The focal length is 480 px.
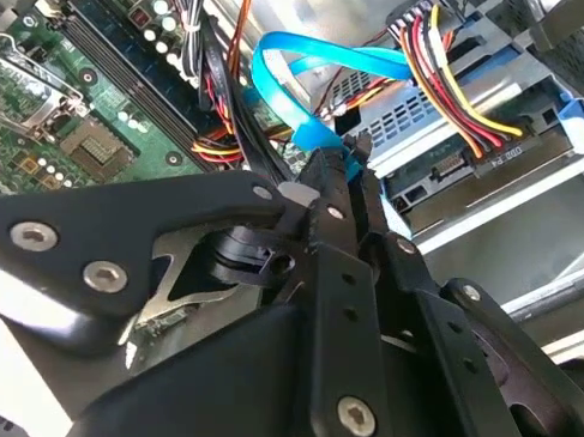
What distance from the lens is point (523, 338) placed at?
108 mm

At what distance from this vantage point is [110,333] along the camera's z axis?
2.68 inches

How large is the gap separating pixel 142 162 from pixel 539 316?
0.268 m

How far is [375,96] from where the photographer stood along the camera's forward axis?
244mm

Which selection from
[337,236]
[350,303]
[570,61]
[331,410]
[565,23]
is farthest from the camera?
[570,61]

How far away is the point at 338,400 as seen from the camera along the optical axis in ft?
0.211

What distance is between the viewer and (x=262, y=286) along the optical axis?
0.111 meters

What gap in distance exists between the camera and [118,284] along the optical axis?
7.1 centimetres

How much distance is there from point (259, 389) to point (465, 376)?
3.6cm

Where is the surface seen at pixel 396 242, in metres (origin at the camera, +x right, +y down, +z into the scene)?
(0.028, 0.006, 0.127)

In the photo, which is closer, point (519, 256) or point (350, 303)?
point (350, 303)

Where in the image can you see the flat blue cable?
[284, 97]

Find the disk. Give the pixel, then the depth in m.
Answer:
(467,184), 0.182 m

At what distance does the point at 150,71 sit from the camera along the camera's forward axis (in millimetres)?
279

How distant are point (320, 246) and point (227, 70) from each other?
0.172m

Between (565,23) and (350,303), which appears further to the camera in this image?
(565,23)

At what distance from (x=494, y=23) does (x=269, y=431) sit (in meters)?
0.219

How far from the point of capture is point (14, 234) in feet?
0.229

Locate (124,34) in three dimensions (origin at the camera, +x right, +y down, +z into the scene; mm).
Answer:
(-97, -107, 276)
